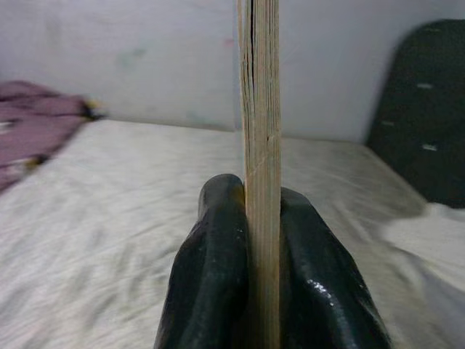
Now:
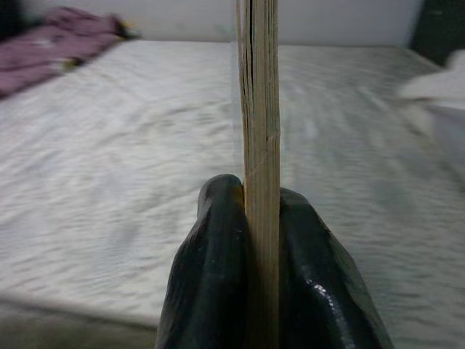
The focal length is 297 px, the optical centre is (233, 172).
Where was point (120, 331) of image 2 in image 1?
out of view
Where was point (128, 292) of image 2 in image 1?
out of view
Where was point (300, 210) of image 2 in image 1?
on the gripper
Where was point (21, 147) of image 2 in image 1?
out of view
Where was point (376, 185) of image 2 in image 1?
out of view
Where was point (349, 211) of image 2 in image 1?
out of view
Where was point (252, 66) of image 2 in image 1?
moved
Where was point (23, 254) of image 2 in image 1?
out of view
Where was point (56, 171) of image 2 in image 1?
out of view
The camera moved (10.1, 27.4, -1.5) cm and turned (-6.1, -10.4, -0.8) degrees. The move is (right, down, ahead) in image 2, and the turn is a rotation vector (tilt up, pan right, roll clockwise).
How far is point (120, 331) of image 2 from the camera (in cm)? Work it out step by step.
Match in image 1: out of view, so can't triangulate
Depth: about 30.4 cm
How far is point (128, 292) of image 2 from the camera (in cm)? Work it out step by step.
Match in image 1: out of view, so can't triangulate
Depth: about 31.9 cm
